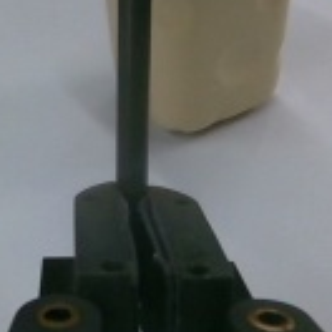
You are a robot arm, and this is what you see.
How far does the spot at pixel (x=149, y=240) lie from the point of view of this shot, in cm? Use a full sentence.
The depth of the spot at pixel (x=149, y=240) is 8.9 cm.
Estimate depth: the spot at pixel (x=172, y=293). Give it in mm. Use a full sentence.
In this image, the depth of the spot at pixel (x=172, y=293) is roughly 78 mm.
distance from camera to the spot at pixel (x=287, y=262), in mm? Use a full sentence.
The depth of the spot at pixel (x=287, y=262) is 267 mm.
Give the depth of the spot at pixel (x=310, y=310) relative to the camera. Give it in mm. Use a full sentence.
The camera sees the spot at pixel (x=310, y=310) at a depth of 248 mm.
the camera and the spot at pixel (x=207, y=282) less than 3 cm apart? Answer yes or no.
no
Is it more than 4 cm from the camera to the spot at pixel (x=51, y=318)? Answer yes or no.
yes
